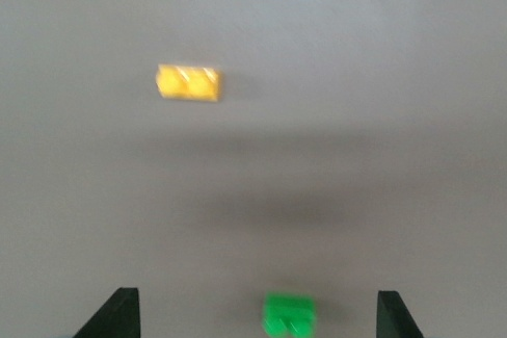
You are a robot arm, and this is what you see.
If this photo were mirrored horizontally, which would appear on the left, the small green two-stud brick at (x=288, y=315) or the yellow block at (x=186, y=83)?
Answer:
the small green two-stud brick
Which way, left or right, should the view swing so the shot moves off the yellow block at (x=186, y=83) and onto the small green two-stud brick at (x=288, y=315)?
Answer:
right
